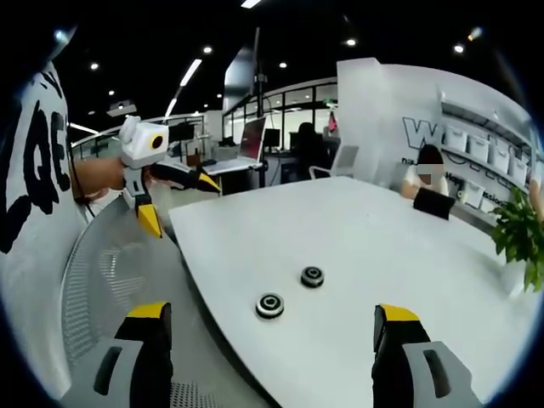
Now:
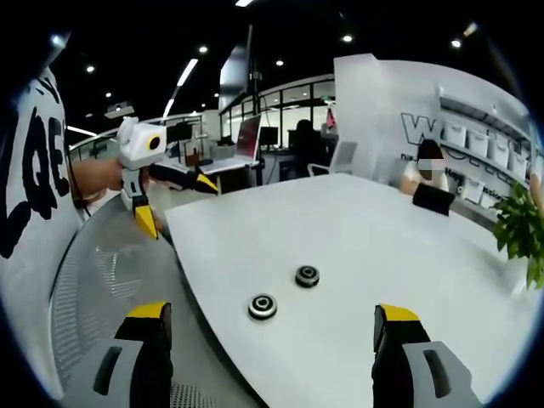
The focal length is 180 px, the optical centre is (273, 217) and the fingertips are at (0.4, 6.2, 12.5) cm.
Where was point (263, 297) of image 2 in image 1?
[271, 296]
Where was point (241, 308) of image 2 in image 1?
[249, 307]
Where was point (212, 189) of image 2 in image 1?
[214, 189]
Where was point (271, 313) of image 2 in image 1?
[278, 312]
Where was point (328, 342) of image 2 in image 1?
[332, 340]
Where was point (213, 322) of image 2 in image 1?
[220, 321]
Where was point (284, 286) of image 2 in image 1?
[290, 286]
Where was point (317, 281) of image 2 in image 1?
[322, 282]
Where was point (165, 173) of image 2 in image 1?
[167, 173]
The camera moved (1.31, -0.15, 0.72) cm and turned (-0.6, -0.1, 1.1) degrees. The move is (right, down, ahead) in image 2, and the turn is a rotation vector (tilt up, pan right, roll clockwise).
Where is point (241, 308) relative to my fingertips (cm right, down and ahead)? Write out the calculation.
Same point in image 1: (249, 307)
Lens distortion: small
Without the rotation = (249, 307) rotated by (0.6, 0.1, -1.1) degrees = (251, 305)
Disparity in x = 251 − 241 = 10 px
Pixels from centre = 251 − 273 = -22 px
Depth = (focal length × move right − pixels from centre × move ahead) ÷ disparity = (180 × 1.31 − (-22) × 0.72) ÷ 10 = (235.8 − (-15.84)) ÷ 10 = 251.64 ÷ 10 = 25.2 cm
Right of the camera ≈ -4.9 cm
Down from the camera ≈ 14.2 cm
From the fingertips = (right, down, depth) − fingertips = (-4.9, 14.2, 25.2) − (0.4, 6.2, 12.5) = (-5.3, 8.0, 12.7) cm
Between the fingers? no
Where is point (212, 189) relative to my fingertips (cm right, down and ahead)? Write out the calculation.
Same point in image 1: (214, 189)
Lens distortion: small
Without the rotation = (214, 189) rotated by (0.6, 0.1, -1.1) degrees = (214, 188)
Disparity in x = 214 − 212 = 2 px, too small to triangulate
Depth by eye ≈ 29.9 cm
Right of the camera ≈ -10.7 cm
Down from the camera ≈ -4.8 cm
From the fingertips = (right, down, depth) − fingertips = (-10.7, -4.8, 29.9) − (0.4, 6.2, 12.5) = (-11.1, -11.0, 17.4) cm
Between the fingers? no
